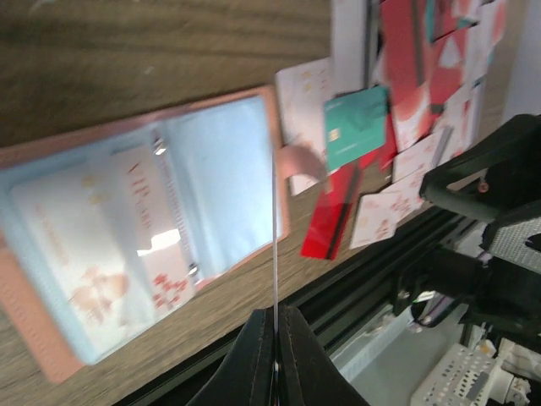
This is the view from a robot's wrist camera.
In three-dimensional space, how far apart are point (x=257, y=110) and point (x=433, y=356)?
Answer: I get 65.0cm.
In three-dimensional space, how far apart are point (x=307, y=214) and point (x=356, y=182)?
Answer: I get 6.7cm.
In three-dimensional space, how far apart are point (x=388, y=335) and point (x=403, y=92)?
Answer: I get 30.3cm.
Point (x=433, y=356) — depth?
Answer: It's roughly 63.8cm from the lens.
i need the depth for point (x=163, y=32)
Answer: Looks like 15.1cm.
how far away is point (x=403, y=92) from the camera in this shot
Answer: Looks like 30.1cm.
Does point (x=307, y=214) appear deeper in the image than point (x=388, y=335)? True or false?
Answer: False
How far is point (x=257, y=110) from me, looking through this camera?
Answer: Around 19.1cm.
